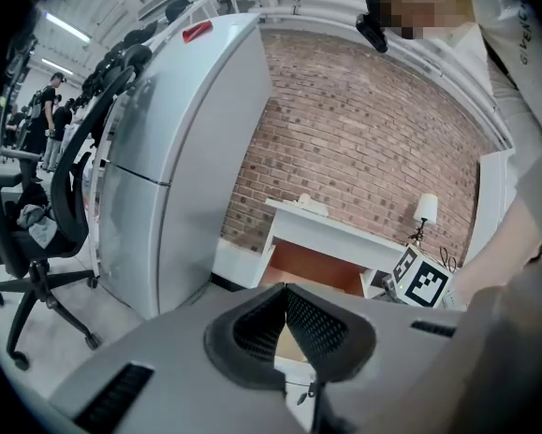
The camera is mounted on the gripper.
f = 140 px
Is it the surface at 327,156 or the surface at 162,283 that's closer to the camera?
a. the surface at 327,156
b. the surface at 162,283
b. the surface at 162,283
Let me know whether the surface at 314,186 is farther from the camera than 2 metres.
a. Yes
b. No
b. No
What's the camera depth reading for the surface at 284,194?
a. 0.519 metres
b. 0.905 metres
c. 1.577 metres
b. 0.905 metres
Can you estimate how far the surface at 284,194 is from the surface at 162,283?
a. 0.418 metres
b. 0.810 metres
b. 0.810 metres
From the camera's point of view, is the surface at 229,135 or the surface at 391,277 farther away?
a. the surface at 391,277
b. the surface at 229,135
b. the surface at 229,135
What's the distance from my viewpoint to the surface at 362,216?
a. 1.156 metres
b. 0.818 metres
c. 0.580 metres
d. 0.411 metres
b. 0.818 metres
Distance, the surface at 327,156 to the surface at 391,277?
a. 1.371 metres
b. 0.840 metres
b. 0.840 metres
